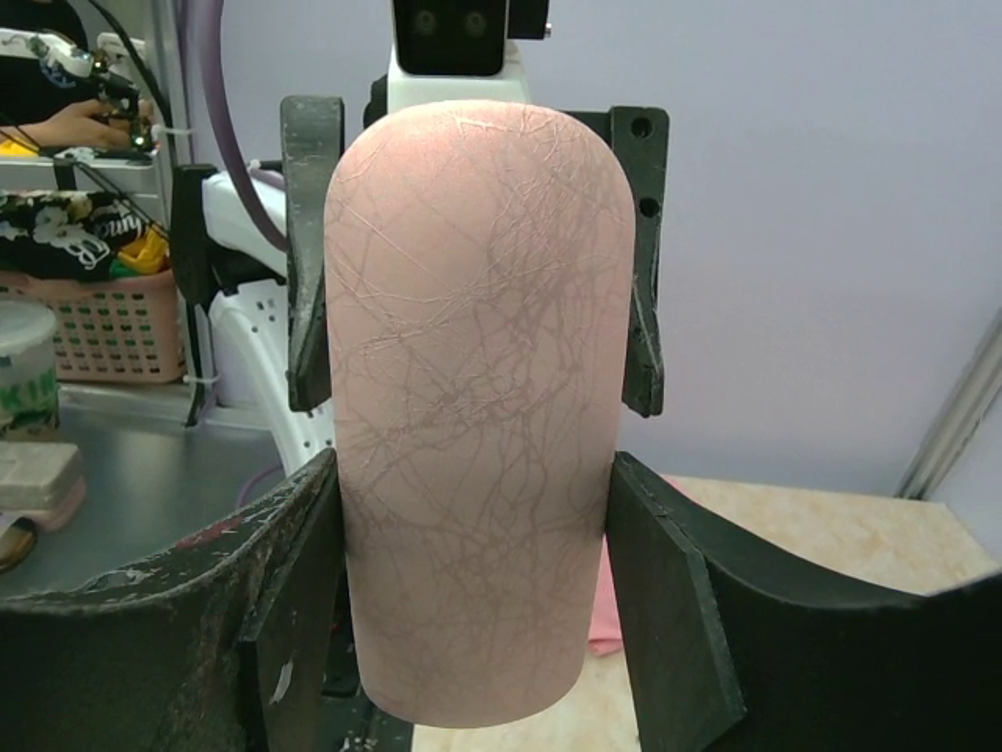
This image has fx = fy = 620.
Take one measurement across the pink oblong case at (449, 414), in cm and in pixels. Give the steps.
True size: about 5.7 cm
Opposite edges: (335, 414), (619, 414)
Apparent size = 619 - 335 = 284 px
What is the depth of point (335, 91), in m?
0.66
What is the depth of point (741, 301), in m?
0.77
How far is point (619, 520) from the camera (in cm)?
12.9
